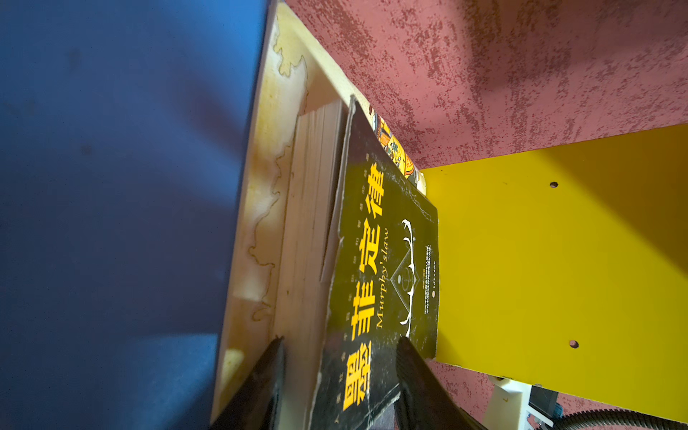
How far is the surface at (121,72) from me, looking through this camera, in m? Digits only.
0.067
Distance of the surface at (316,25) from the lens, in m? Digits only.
0.227
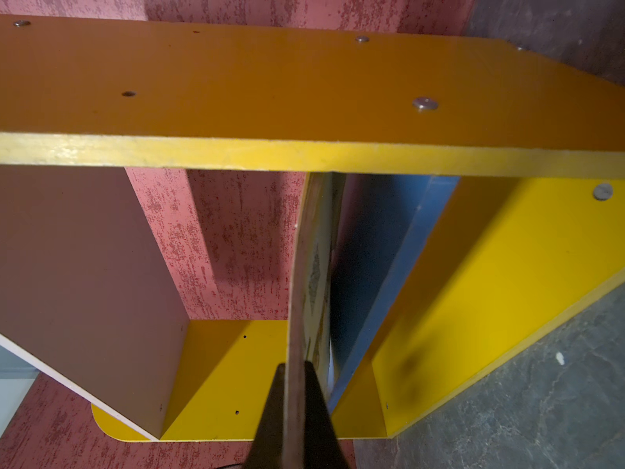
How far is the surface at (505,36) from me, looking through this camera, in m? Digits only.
0.251
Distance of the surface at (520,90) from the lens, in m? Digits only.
0.149
